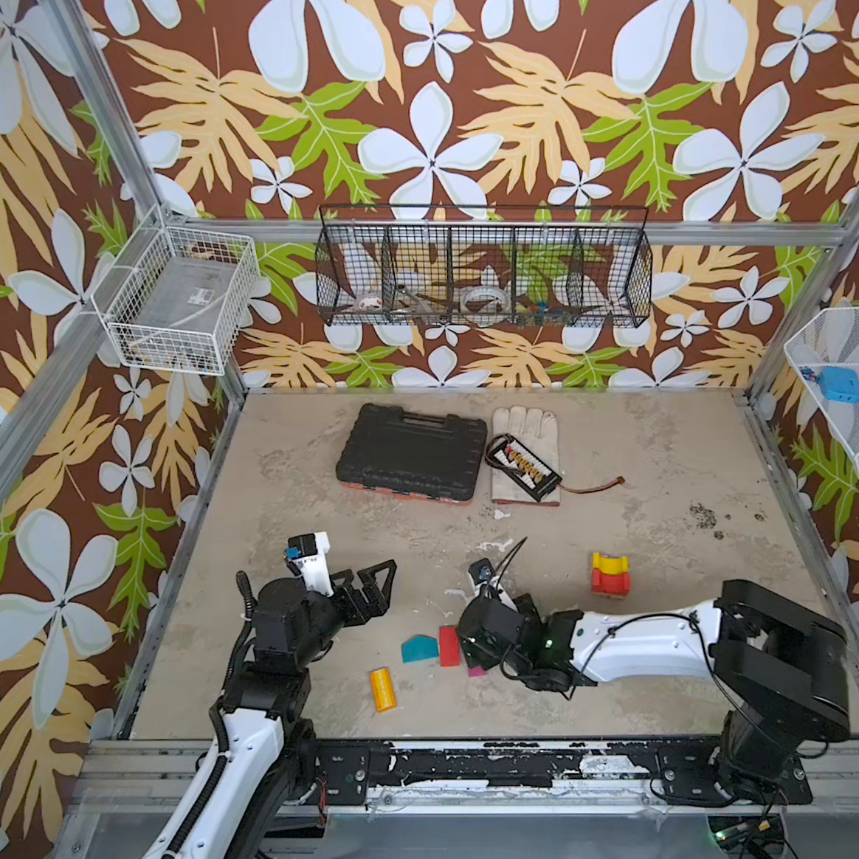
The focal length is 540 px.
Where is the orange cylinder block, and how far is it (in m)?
(381, 681), 0.830 m
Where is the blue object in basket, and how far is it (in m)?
(837, 382), 0.875 m
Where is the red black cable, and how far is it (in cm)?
(622, 479), 107.4 cm
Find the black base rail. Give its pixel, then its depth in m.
(449, 772), 0.763 m
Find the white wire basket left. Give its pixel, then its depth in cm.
(180, 301), 87.3 cm
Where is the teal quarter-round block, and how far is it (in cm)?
(413, 649), 86.4 cm
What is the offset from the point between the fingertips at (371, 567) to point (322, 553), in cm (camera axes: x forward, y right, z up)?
-8.3, -5.3, 3.8
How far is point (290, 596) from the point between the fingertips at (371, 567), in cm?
19.7
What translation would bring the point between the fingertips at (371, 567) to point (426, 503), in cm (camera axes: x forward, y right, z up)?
18.8, 6.9, 7.8
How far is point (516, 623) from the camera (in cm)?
66.6
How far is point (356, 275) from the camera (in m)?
1.001
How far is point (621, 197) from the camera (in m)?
0.916
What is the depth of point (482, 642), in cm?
66.6
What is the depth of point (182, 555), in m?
1.027
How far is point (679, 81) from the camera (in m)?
0.784
